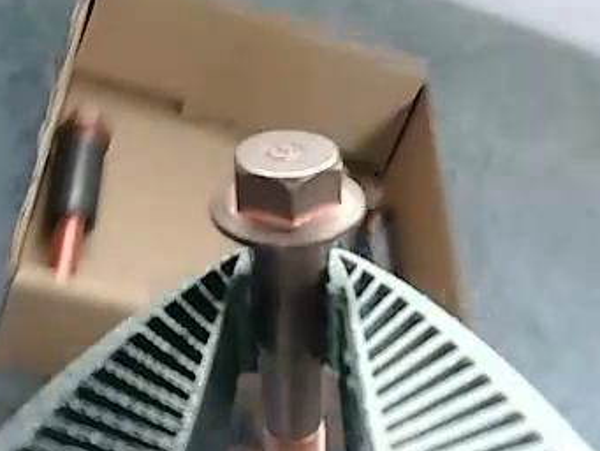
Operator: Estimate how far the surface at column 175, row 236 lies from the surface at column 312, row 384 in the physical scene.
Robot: 19.6 centimeters.
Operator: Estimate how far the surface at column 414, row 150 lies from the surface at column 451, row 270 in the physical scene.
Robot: 6.9 centimeters.
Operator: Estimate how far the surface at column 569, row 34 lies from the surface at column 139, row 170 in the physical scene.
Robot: 35.3 centimeters.
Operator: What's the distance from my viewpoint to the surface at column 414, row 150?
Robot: 35.3 centimeters.
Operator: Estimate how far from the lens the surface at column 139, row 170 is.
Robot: 32.1 centimeters.
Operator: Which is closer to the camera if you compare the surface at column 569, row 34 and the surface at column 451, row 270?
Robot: The surface at column 451, row 270.
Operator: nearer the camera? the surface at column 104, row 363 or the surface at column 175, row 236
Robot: The surface at column 104, row 363.
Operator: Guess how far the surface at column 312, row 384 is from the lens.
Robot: 12.2 centimeters.
